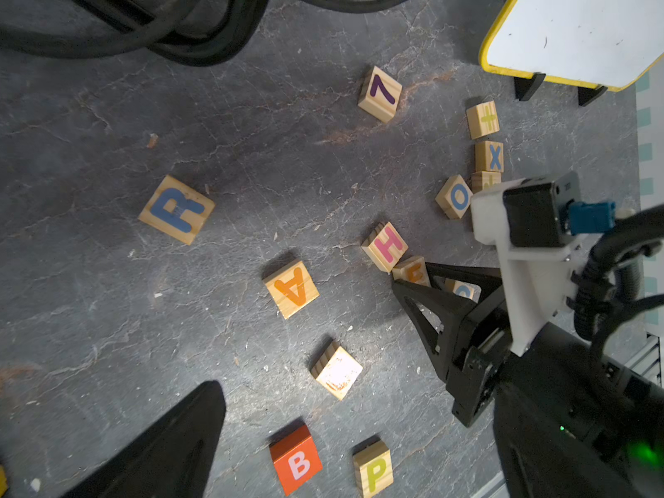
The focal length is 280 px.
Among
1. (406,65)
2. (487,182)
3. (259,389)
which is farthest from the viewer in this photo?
(487,182)

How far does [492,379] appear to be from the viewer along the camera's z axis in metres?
0.172

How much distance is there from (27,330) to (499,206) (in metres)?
0.262

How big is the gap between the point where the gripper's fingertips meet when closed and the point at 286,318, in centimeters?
11.4

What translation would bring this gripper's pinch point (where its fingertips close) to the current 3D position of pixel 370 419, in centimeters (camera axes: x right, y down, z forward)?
(2.7, 9.4, 15.3)

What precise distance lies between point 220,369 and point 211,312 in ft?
0.125

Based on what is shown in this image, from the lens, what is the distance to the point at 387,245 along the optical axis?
0.762 ft

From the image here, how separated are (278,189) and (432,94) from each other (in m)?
0.179

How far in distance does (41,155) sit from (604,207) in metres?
0.287

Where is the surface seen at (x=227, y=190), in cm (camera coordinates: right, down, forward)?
(-7.1, -3.8, 19.8)

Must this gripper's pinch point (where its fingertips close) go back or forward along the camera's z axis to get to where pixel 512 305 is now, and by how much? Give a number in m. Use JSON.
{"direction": "forward", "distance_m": 0.058}

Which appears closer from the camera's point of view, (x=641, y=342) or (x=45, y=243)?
(x=45, y=243)

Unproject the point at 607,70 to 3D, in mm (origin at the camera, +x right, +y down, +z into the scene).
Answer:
(358, -217, 324)

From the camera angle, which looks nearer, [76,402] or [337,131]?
[76,402]

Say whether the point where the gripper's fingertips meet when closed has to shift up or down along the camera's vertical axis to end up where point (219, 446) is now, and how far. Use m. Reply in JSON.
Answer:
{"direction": "down", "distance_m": 0.079}

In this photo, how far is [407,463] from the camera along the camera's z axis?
26.6cm

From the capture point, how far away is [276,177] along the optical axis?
0.210m

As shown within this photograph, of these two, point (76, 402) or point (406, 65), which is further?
point (406, 65)

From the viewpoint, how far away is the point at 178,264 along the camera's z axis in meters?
0.189

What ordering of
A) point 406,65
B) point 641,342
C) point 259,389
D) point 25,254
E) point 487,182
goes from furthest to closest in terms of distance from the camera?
point 641,342
point 487,182
point 406,65
point 259,389
point 25,254

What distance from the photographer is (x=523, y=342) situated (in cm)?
15.7

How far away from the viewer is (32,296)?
16.4 centimetres

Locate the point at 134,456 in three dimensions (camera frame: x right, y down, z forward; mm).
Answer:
(-44, 44, 68)

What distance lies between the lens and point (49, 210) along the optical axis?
6.50 inches

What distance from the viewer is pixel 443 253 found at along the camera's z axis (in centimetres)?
27.6

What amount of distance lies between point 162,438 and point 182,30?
0.699 feet

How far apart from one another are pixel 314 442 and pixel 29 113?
268 mm
